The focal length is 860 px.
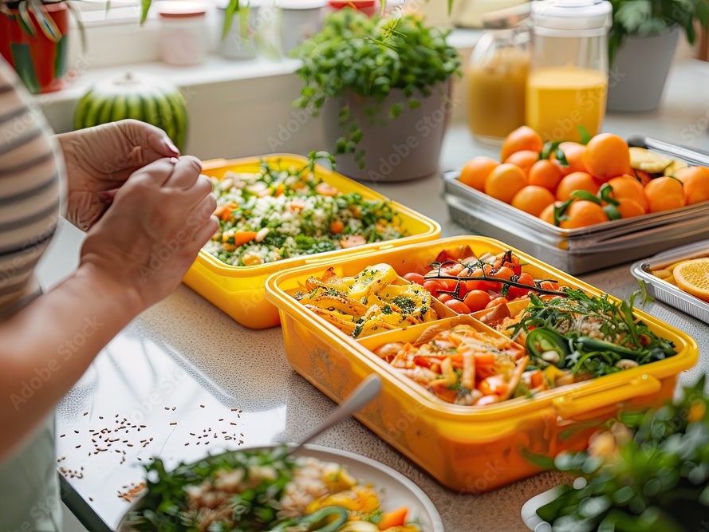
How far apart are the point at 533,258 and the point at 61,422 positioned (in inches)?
25.4

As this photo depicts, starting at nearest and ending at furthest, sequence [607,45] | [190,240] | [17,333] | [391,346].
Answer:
[17,333]
[190,240]
[391,346]
[607,45]

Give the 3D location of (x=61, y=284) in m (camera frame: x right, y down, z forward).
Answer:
(-0.23, 0.01, 0.68)

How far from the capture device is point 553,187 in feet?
4.68

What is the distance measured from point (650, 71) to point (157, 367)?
1.51 metres

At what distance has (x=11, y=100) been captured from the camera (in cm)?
67

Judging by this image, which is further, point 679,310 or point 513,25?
point 513,25

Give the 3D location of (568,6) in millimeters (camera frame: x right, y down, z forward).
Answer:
(436, -529, 1756)

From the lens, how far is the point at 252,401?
1.02m

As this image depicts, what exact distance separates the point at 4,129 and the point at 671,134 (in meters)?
1.67

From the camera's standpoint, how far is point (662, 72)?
2.10 meters

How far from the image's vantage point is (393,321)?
1009 mm

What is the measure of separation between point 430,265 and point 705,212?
505 mm

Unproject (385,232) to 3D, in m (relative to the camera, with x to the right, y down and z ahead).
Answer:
(0.05, -0.05, 1.37)

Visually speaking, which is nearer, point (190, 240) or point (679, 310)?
point (190, 240)

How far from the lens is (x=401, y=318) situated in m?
1.02

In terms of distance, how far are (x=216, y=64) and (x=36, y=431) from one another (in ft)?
4.66

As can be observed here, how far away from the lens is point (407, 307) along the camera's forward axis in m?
1.05

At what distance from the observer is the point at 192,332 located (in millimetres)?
1205

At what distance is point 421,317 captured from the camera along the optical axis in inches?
40.5

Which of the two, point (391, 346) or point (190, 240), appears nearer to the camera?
point (190, 240)

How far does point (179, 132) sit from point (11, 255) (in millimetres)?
1033

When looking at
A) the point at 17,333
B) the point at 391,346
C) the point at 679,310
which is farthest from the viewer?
the point at 679,310
